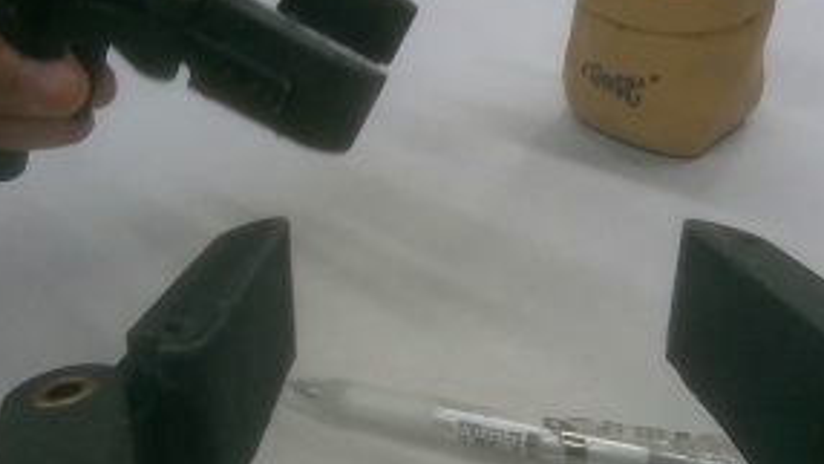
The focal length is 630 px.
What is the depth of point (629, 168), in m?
0.270
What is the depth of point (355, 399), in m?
0.192
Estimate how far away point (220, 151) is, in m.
0.336
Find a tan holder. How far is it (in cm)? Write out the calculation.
Position in the image: (666, 70)
Opposite edges: (574, 19), (762, 48)
Size in pixels = √((762 − 574)² + (48 − 19)²) = 190 px
Physical size ≈ 7.4 cm
Distance = focal length × physical size ÷ size in pixels = 630 × 7.4 ÷ 190 = 24.5 cm
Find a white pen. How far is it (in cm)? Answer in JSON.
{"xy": [692, 462], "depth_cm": 16.0}
